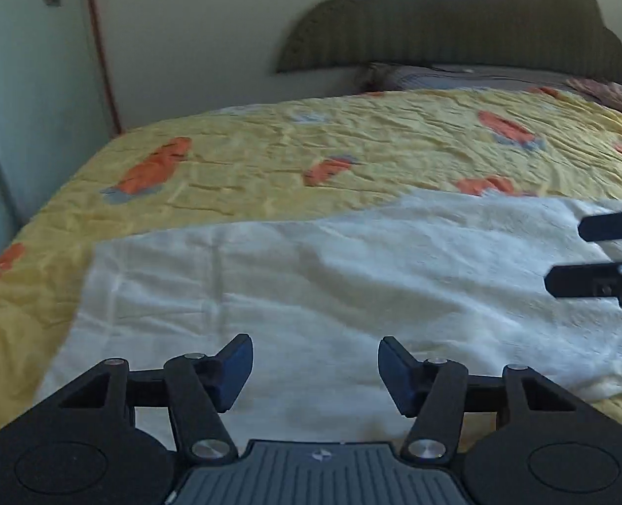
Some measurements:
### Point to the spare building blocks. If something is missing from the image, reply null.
null

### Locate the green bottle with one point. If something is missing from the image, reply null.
null

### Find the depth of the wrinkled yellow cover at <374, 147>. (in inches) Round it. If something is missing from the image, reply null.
19 inches.

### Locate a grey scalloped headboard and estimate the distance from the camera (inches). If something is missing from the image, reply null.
<463, 24>, 51 inches

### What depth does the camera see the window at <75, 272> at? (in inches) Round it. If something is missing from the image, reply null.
null

